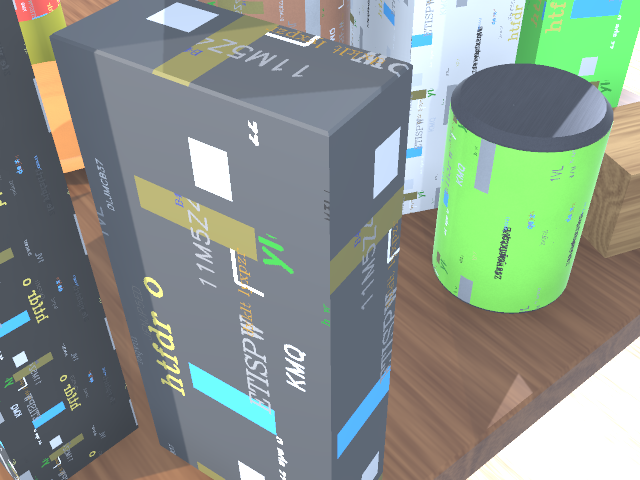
Relative to the camera, the can at (517, 184) sits at a depth of 34 centimetres.
The camera sees the spot at (388, 275) at a depth of 23 centimetres.
The spot at (197, 218) has a depth from the camera of 22 centimetres.
The spot at (236, 58) appears at a camera distance of 19 centimetres.
The depth at the spot at (502, 4) is 38 centimetres.
Taking depth into account, the can at (517, 184) and the spot at (388, 275) are 13 centimetres apart.
